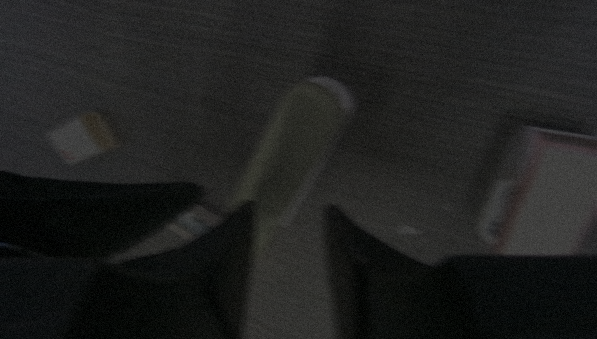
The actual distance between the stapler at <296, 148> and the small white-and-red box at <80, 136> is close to 0.198 metres.
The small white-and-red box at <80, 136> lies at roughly 0.238 metres from the camera.
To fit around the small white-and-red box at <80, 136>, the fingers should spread 0.031 metres.
